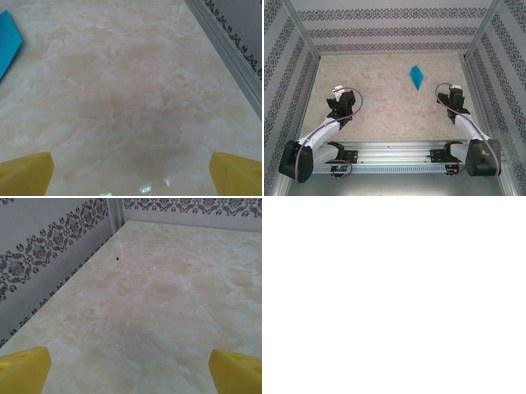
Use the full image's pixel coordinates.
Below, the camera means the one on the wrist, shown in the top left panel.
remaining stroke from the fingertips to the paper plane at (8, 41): 19.1 centimetres.
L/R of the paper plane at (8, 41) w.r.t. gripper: Left.
